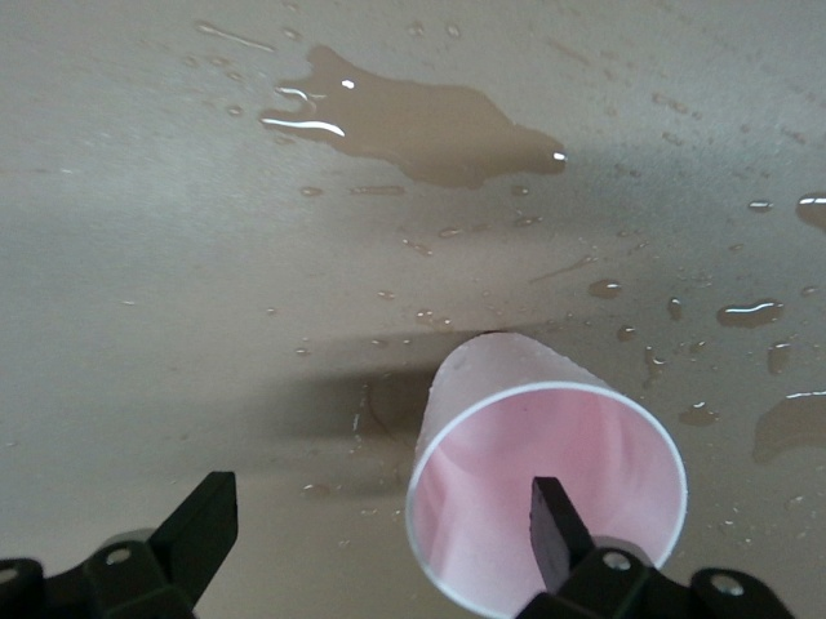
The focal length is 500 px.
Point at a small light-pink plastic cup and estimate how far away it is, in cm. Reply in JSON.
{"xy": [514, 415], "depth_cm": 21.7}
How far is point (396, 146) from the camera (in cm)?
19.2
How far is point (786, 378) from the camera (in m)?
0.221
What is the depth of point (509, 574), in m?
0.162
